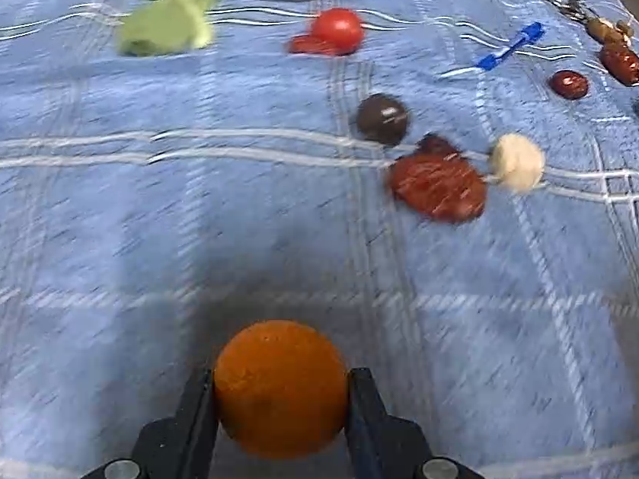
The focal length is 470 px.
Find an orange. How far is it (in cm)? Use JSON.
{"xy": [281, 377], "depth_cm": 10.7}
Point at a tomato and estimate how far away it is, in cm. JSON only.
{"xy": [336, 26], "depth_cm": 24.9}
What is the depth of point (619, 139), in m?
0.253
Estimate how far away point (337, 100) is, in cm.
23.8
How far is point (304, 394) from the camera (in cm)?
10.6
